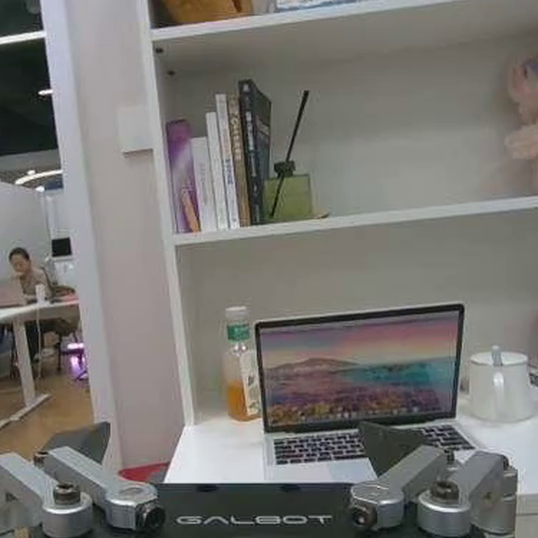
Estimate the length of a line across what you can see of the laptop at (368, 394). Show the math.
Physical size: about 29.6 cm
Edge pixels: (263, 403), (457, 387)
Apparent size = sqrt((457 - 263)^2 + (403 - 387)^2) = 195 px
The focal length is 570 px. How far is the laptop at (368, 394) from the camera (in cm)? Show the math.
Distance from the camera = focal length * physical size / apparent size = 570 * 29.6 / 195 = 86.5 cm
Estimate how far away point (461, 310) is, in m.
0.800
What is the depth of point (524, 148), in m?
1.024
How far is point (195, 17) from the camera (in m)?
0.960
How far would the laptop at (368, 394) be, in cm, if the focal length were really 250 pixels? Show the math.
Distance from the camera = focal length * physical size / apparent size = 250 * 29.6 / 195 = 37.9 cm
